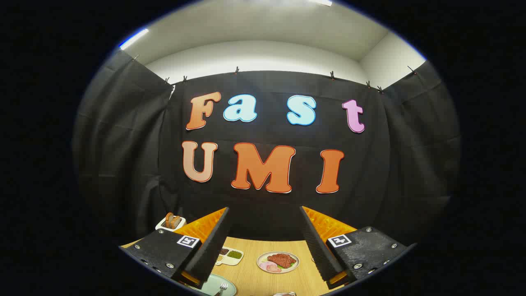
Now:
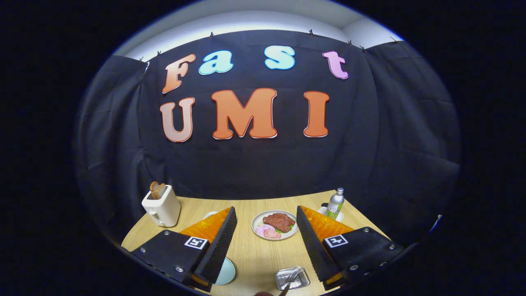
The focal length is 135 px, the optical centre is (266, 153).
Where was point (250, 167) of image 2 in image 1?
[261, 215]
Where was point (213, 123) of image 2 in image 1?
[233, 172]
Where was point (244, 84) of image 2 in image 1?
[265, 138]
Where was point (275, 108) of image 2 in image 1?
[293, 166]
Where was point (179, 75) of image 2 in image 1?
[204, 113]
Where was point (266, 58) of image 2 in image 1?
[288, 111]
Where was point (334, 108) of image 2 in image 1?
[347, 164]
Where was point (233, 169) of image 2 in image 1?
[245, 214]
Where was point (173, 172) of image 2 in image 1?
[186, 204]
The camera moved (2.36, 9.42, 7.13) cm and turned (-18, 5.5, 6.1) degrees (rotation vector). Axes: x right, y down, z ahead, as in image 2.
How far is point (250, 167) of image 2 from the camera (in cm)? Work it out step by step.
Same point in image 1: (261, 215)
Lens distortion: too large to triangulate
Estimated depth ≈ 76.6 cm
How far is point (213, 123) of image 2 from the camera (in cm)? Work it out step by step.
Same point in image 1: (233, 172)
Lens distortion: too large to triangulate
Estimated depth ≈ 68.7 cm
